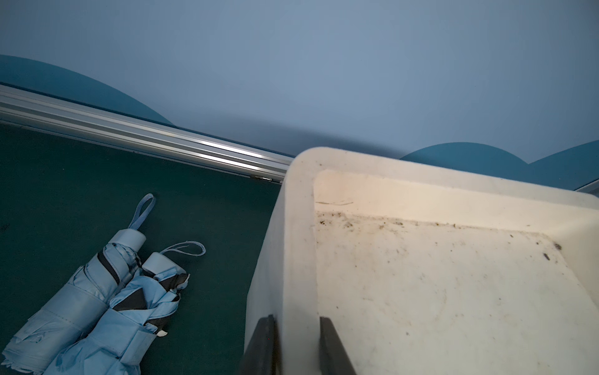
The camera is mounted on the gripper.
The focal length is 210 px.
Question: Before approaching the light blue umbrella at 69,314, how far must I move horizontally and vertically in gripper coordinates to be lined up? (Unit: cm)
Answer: 24.5 centimetres left; 11.3 centimetres down

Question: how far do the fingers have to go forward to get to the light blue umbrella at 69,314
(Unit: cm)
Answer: 8.9 centimetres

